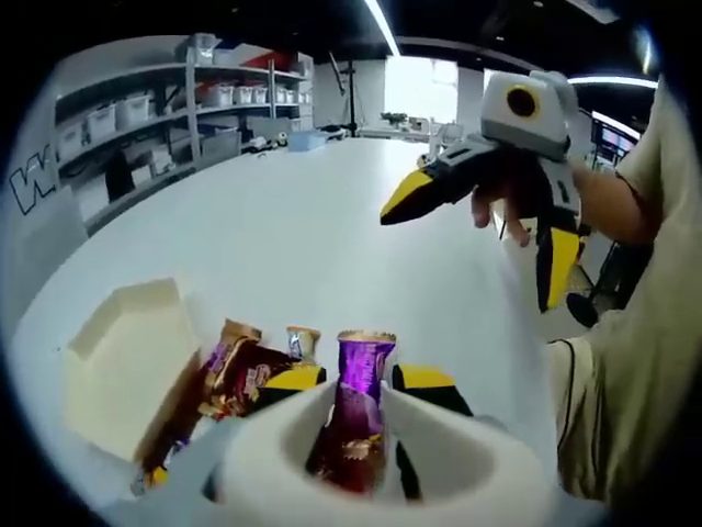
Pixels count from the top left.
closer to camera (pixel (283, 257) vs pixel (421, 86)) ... pixel (283, 257)
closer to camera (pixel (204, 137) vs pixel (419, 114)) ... pixel (204, 137)
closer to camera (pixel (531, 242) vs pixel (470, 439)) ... pixel (470, 439)
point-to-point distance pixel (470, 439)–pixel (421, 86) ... 561.6 cm
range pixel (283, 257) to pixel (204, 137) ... 302.6 cm
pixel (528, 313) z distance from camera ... 19.6 cm
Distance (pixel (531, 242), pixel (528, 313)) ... 20.0 cm
